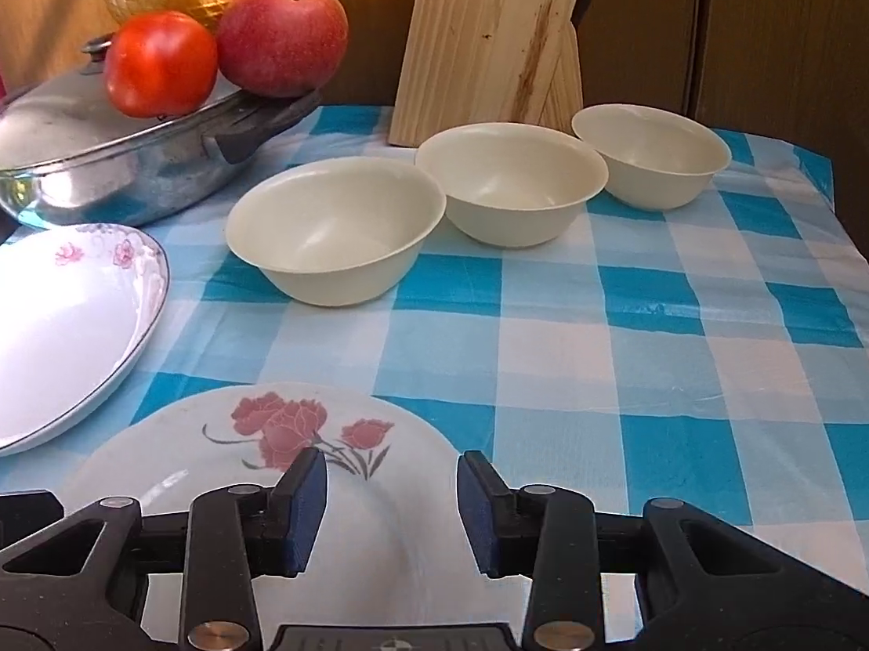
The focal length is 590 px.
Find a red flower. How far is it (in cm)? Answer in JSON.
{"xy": [250, 412], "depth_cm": 23.0}
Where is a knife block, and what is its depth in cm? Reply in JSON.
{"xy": [490, 48], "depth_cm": 38.4}
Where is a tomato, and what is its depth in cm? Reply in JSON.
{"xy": [163, 58], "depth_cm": 28.2}
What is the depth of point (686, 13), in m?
0.395
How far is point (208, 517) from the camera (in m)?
0.085
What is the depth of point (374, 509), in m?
0.202
